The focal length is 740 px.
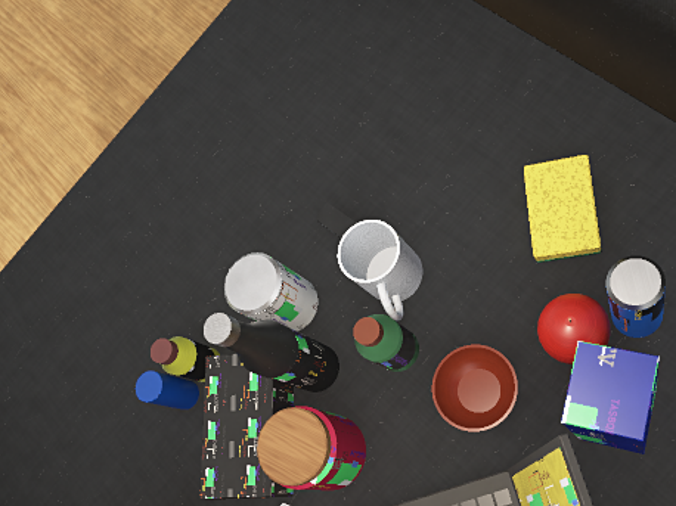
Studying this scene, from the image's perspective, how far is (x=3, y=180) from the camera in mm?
2601

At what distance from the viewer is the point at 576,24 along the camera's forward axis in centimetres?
91.0

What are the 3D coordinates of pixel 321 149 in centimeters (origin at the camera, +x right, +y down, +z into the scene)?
(-2.2, -13.8, 100.6)

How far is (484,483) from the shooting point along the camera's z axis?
77.8 cm

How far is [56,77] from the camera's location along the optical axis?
265.5cm

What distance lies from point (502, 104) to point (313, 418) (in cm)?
45.4

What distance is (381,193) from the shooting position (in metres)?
0.95

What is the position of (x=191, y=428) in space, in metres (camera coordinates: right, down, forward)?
(-0.187, 0.225, 0.951)

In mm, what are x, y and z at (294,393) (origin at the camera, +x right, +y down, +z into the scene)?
(-53, 173, 911)

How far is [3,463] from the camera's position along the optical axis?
1047mm

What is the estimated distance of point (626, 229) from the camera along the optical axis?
81.6cm

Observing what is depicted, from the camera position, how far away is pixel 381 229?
857mm

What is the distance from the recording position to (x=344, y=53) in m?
1.04
